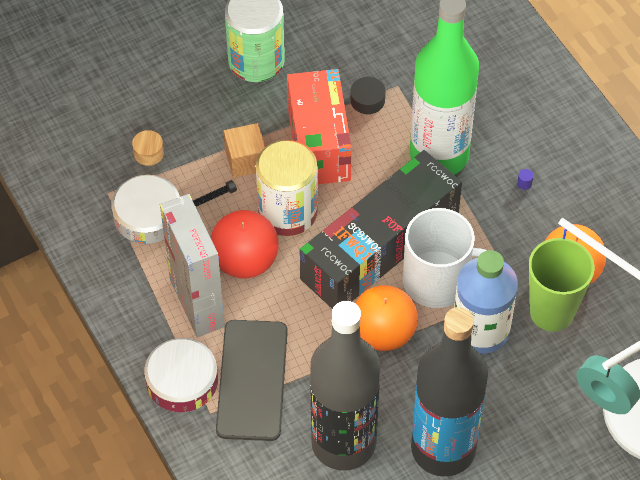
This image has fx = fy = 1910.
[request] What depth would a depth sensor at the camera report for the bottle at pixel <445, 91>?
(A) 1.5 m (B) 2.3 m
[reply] (B)
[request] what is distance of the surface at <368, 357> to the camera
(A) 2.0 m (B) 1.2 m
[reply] (A)
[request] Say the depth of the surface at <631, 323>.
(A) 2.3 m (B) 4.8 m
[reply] (A)
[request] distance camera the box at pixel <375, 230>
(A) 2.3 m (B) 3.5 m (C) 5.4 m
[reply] (A)
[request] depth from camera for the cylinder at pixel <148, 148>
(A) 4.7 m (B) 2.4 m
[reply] (B)
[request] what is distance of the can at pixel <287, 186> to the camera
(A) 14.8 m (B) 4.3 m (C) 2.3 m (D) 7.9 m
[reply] (C)
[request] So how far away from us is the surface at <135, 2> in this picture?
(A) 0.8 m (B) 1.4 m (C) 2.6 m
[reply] (C)
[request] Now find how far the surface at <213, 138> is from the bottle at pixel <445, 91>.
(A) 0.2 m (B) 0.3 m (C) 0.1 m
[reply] (B)
